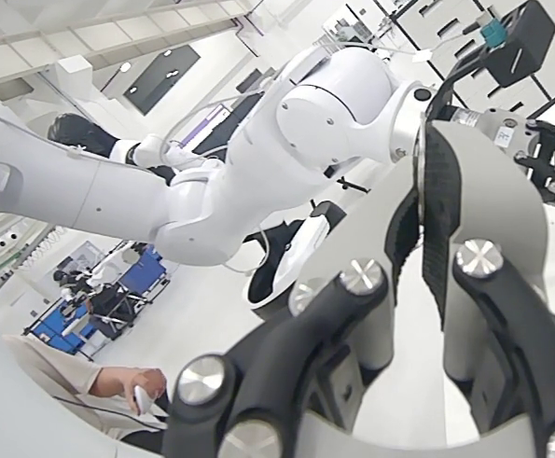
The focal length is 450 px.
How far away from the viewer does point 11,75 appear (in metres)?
4.67

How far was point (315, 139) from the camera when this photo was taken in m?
0.39

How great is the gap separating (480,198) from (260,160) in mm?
347

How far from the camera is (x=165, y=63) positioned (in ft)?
19.23

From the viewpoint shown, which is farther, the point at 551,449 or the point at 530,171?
the point at 530,171

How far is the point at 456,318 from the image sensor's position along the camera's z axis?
0.09 metres

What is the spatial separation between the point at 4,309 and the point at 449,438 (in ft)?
17.71

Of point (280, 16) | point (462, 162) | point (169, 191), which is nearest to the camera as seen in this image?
point (462, 162)

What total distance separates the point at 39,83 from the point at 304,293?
5758 millimetres

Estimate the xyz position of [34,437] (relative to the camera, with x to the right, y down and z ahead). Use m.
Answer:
(-0.173, 0.150, 0.392)

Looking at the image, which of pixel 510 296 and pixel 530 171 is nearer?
pixel 510 296

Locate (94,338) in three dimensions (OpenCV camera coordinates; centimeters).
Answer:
(-161.2, 96.7, 475.9)

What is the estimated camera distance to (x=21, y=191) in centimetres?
52.9

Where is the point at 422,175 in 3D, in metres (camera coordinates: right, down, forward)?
(0.039, -0.014, 0.116)

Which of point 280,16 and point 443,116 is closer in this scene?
point 443,116

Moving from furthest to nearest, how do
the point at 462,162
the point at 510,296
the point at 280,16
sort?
the point at 280,16, the point at 462,162, the point at 510,296

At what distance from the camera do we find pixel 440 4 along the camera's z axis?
5.824 feet

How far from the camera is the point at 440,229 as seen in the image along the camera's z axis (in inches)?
4.29

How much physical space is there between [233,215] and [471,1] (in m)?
1.79

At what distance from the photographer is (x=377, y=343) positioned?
9.0 centimetres

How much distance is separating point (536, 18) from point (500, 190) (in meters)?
0.26

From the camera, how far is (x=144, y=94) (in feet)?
19.76
